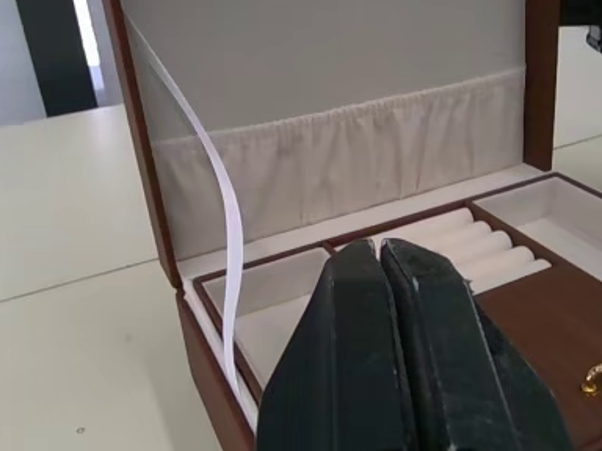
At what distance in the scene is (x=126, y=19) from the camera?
294 mm

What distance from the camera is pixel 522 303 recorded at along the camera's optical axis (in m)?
0.270

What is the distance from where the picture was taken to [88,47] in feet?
2.664

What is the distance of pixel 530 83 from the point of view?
368 mm

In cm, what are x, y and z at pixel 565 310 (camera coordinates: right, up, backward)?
(11.3, -3.6, -26.0)

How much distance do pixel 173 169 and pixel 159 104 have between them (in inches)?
1.33

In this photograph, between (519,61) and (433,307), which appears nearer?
(433,307)

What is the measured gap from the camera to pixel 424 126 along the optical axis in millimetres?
357

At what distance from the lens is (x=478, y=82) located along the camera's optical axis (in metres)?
0.361

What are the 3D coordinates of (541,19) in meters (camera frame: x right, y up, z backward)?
(0.139, 0.119, -0.346)

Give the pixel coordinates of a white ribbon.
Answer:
(231, 210)

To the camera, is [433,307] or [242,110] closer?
[433,307]

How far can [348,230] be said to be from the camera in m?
0.336

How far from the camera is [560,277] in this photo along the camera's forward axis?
0.285 metres

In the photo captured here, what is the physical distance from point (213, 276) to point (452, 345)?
24.9cm

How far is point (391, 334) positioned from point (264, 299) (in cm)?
25.2

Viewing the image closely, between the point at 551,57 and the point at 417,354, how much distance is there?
33.6cm

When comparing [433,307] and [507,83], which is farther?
[507,83]
